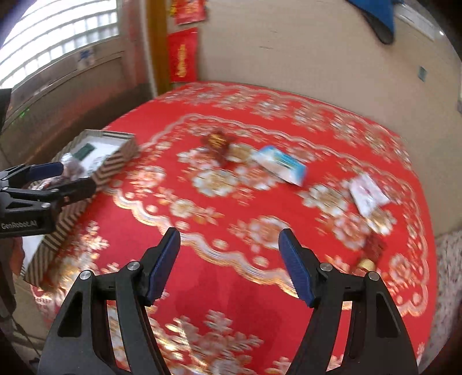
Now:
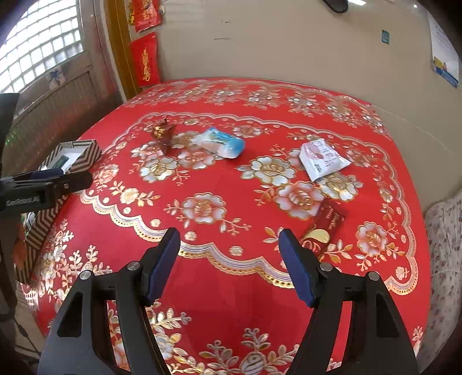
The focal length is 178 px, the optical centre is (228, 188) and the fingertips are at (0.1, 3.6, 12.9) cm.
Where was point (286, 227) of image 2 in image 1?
[341, 255]
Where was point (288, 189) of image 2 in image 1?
[343, 220]
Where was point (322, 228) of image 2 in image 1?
[370, 259]
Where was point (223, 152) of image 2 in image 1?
[289, 177]
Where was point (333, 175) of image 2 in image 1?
[376, 210]
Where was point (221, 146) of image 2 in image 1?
[286, 169]
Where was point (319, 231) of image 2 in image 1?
[367, 262]
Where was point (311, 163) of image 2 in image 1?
[361, 198]
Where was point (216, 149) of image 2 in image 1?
[277, 171]
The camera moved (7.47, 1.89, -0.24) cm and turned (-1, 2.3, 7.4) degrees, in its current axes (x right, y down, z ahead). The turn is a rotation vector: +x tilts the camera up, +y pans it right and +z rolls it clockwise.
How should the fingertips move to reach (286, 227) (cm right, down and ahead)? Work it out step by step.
Match in image 1: (341, 255)
Lens distortion: too large to triangulate
Estimated depth ~ 17.4 cm
Right of the camera ~ 5.9 cm
Down from the camera ~ 4.0 cm
From the fingertips = (right, down, depth) - fingertips = (5.9, 4.0, 17.4) - (0.1, 3.6, 12.9) = (5.8, 0.4, 4.5) cm
Between the fingers? no
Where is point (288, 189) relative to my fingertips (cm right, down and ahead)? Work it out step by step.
Match in image 1: (343, 220)
Lens distortion: too large to triangulate
Estimated depth ~ 20.6 cm
Right of the camera ~ 7.2 cm
Down from the camera ~ 0.1 cm
From the fingertips = (right, down, depth) - fingertips = (7.2, 0.1, 20.6) - (0.1, 3.6, 12.9) = (7.1, -3.5, 7.7) cm
Between the fingers? no
